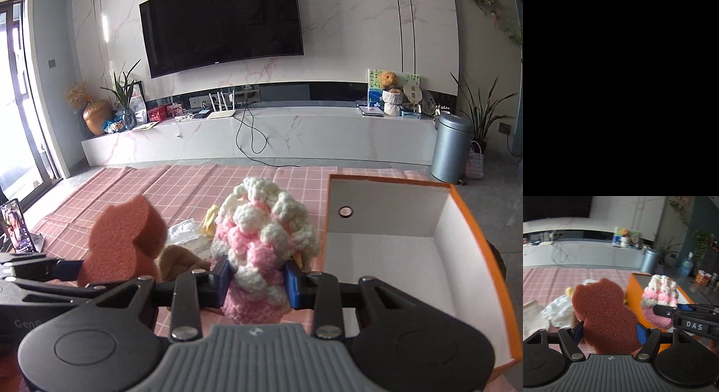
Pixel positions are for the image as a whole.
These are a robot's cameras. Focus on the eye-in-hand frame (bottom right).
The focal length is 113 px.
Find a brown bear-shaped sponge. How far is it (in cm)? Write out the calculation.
Position in the image: (604, 315)
Opposite edges: (583, 328), (633, 311)
Span in the image = √((633 - 583)² + (328 - 311)²) = 53 px
Real span ≈ 6.3 cm
Depth = focal length × real span / span in the image = 113 × 6.3 / 53 = 13.4 cm
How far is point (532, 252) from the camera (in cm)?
118.8
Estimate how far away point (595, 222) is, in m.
1.371
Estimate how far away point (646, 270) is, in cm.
159.8
